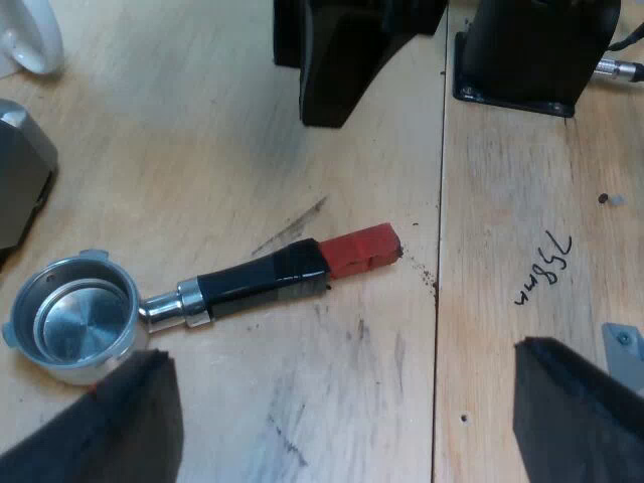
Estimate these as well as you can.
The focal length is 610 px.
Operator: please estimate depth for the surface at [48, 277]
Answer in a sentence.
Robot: That's 309 mm.
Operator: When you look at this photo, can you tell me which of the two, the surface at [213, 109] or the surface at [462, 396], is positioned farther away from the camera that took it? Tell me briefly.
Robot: Looks like the surface at [213, 109].
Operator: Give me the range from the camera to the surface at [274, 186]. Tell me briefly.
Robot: Looks like 407 mm.
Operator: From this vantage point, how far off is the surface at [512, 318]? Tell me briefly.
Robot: About 367 mm.
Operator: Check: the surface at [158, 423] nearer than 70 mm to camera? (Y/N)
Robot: N.
